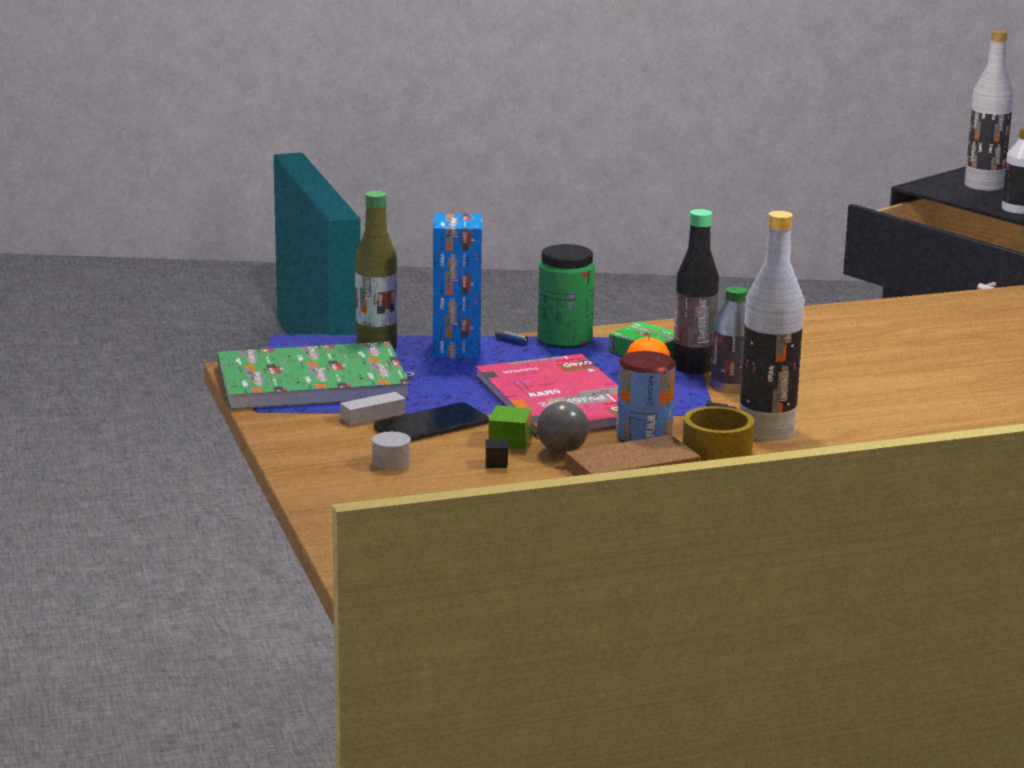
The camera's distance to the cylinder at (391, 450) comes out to 2.7m.
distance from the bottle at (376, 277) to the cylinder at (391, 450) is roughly 0.4m
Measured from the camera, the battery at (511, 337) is 3.2m away.
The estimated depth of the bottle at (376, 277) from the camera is 3.1m.
